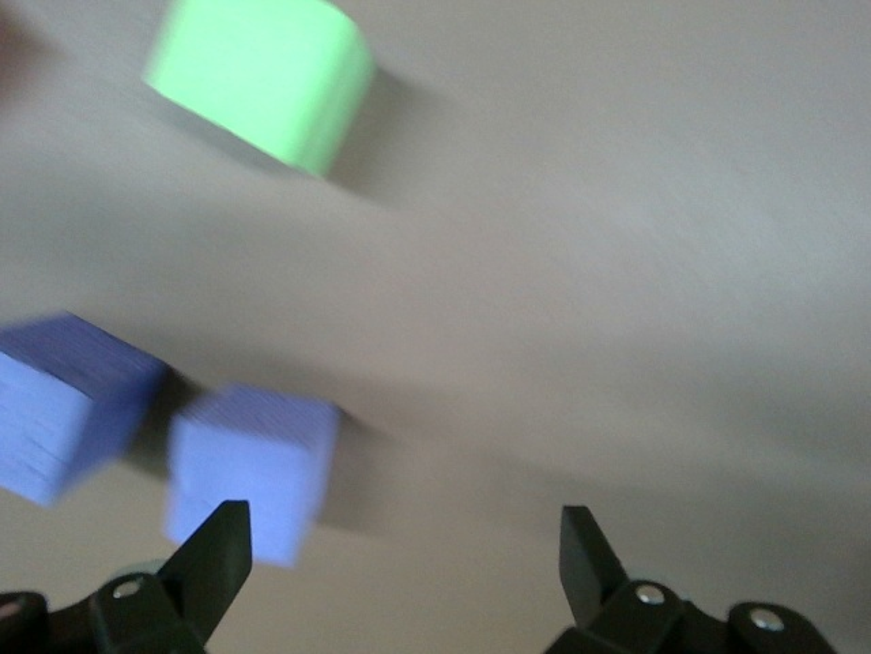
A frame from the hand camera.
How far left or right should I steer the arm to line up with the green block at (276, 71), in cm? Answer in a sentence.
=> To line the gripper up with the green block at (276, 71), it needs to move 5 cm to the left.
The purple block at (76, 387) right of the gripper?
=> No.
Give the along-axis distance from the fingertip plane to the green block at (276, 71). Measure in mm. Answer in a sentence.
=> The fingertips would draw level with the green block at (276, 71) after a forward move of 49 mm.
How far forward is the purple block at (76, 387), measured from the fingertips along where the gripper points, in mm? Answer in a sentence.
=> The forward offset of the purple block at (76, 387) from the gripper's fingertips along the approach axis is 67 mm.
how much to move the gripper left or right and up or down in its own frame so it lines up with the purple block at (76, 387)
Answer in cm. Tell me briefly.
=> Go 15 cm to the left and 3 cm up.
